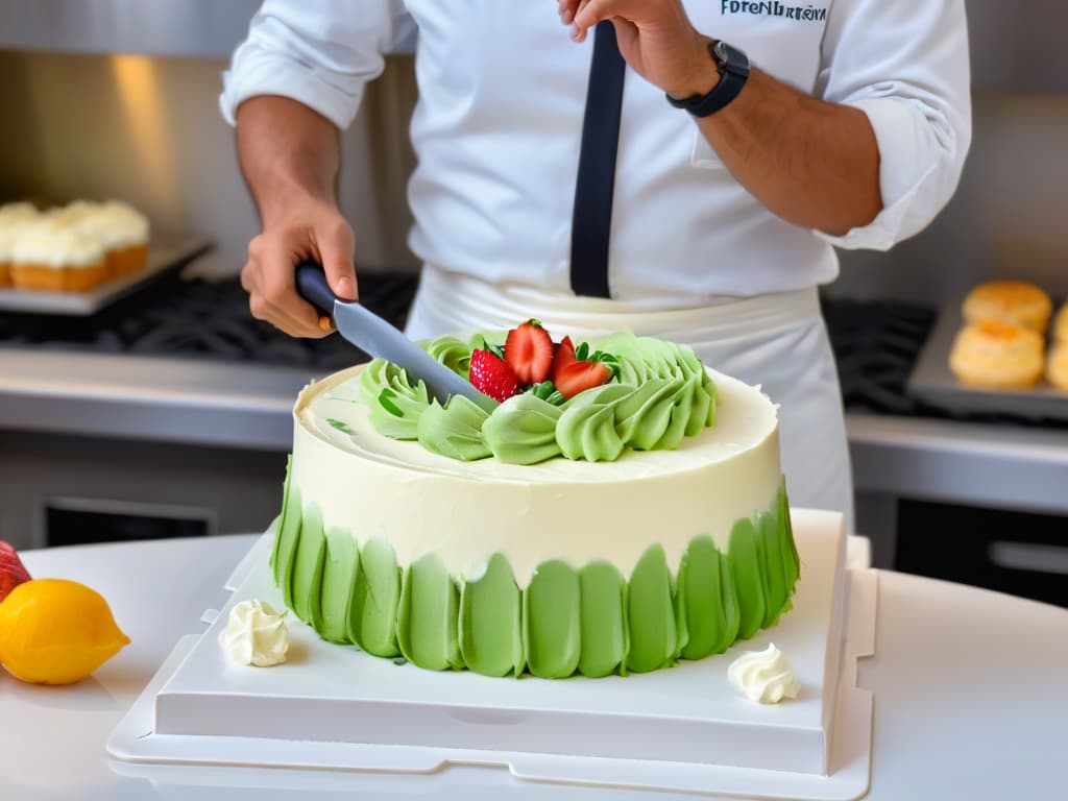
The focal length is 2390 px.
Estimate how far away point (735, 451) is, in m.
1.350
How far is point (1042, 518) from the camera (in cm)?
210.1
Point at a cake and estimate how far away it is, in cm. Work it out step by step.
Location: (536, 512)
Edges: (280, 516), (784, 507)
Size in the image = √((784 - 280)² + (516 - 507)²) = 504 px
Physical size ≈ 27.9 cm
Distance from the camera = focal length · physical size / size in the image = 2390 · 27.9 / 504 = 132.3 cm
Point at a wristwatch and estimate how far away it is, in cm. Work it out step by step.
Location: (725, 86)
Edges: (694, 115), (742, 51)
Size in the image = √((742 - 694)² + (115 - 51)²) = 80 px
Physical size ≈ 5.1 cm
Distance from the camera = focal length · physical size / size in the image = 2390 · 5.1 / 80 = 152.4 cm
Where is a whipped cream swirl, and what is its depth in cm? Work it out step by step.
Location: (256, 634)
Edges: (228, 617), (284, 654)
Size in the image = √((284 - 228)² + (654 - 617)²) = 67 px
Physical size ≈ 3.7 cm
Distance from the camera = focal length · physical size / size in the image = 2390 · 3.7 / 67 = 132.0 cm
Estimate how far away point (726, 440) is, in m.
1.373
